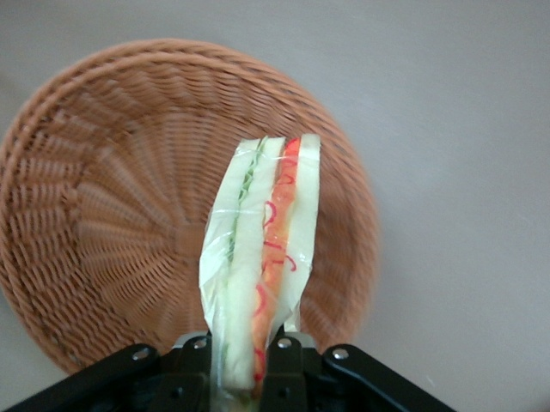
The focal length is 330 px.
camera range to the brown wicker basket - 0.28 m
